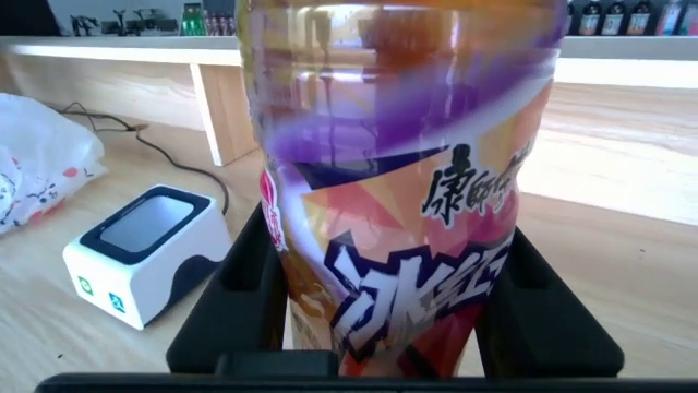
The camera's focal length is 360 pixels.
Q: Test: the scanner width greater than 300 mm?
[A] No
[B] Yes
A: A
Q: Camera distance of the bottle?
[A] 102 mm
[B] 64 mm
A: B
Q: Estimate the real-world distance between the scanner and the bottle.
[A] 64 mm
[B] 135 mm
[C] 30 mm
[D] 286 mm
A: D
